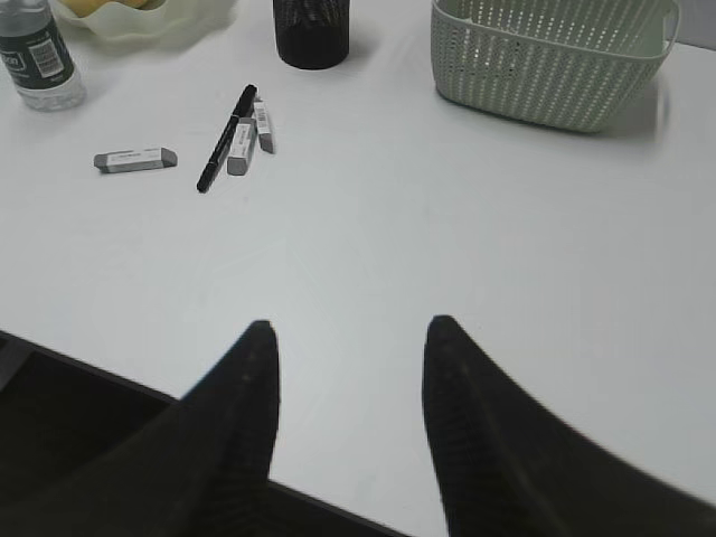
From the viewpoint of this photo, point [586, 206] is 0.45 metres away.
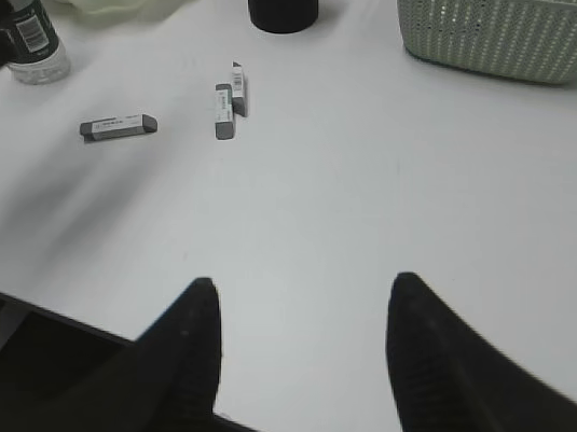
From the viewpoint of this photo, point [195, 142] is 0.46 metres away.
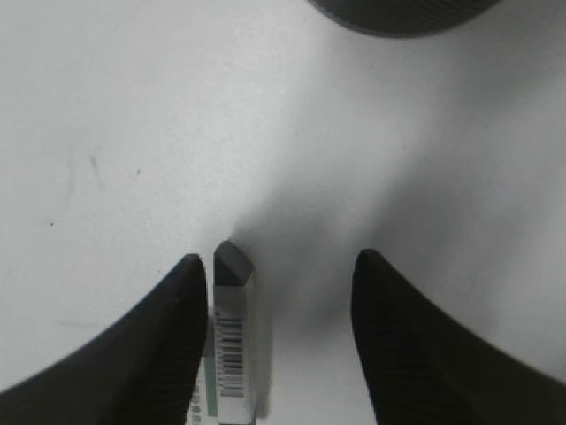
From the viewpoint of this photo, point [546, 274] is 0.13 metres away.
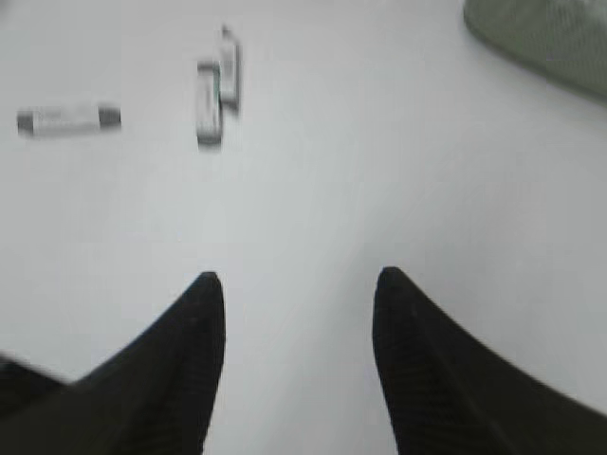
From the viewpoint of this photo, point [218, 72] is 0.32 metres away.
